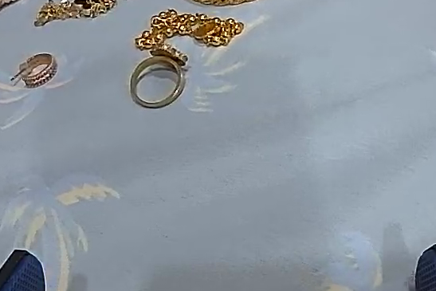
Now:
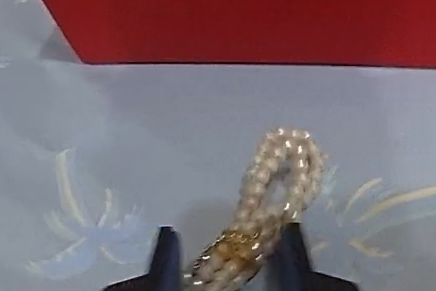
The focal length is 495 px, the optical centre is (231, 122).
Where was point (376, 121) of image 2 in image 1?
out of view
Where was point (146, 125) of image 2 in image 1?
out of view
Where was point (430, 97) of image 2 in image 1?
out of view
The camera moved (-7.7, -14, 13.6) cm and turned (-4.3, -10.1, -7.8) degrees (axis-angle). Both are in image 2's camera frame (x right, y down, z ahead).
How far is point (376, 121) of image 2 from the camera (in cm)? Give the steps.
In image 1: out of view, so can't triangulate
Estimated depth ~ 14.6 cm
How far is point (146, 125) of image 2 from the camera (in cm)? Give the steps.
In image 1: out of view, so can't triangulate
Estimated depth ~ 16.5 cm
